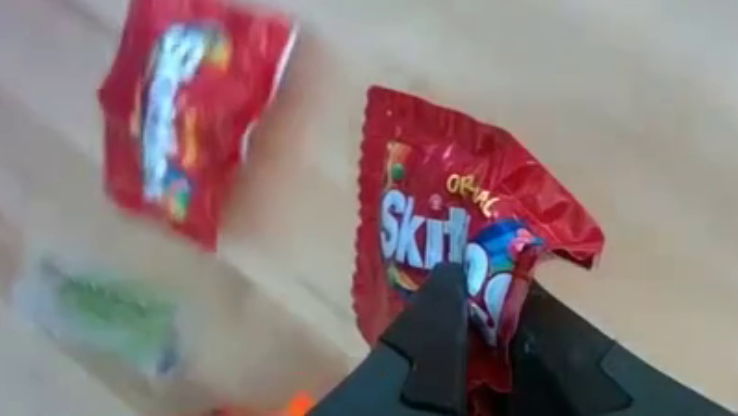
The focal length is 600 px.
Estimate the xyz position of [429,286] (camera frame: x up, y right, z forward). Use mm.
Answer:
(-12, 10, 95)

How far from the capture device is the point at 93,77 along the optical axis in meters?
0.228

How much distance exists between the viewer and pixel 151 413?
0.238 meters

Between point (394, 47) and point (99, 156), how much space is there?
0.121 metres

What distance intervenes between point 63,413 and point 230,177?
13.7 cm

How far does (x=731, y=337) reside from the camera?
15.1cm

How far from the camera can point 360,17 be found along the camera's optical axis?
0.182 metres

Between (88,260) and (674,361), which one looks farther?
(88,260)

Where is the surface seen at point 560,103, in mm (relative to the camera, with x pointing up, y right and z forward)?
(29, 53, 161)

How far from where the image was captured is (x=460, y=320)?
0.082 m

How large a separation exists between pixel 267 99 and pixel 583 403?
14.5cm

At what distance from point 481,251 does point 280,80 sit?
0.383 feet

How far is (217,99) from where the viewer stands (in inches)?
7.50

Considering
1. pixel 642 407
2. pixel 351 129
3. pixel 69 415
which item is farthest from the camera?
pixel 69 415

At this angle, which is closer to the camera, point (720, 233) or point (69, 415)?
point (720, 233)

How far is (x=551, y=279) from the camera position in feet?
0.556

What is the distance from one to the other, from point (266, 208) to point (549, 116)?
97 millimetres

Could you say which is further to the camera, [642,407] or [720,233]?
[720,233]

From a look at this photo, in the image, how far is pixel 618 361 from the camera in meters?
0.067

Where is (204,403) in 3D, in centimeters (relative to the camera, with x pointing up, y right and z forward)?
(-7.1, -5.8, 22.7)

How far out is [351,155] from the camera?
19.0 cm

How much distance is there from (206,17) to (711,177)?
0.515 feet

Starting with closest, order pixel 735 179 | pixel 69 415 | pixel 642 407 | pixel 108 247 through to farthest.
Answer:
pixel 642 407 → pixel 735 179 → pixel 108 247 → pixel 69 415
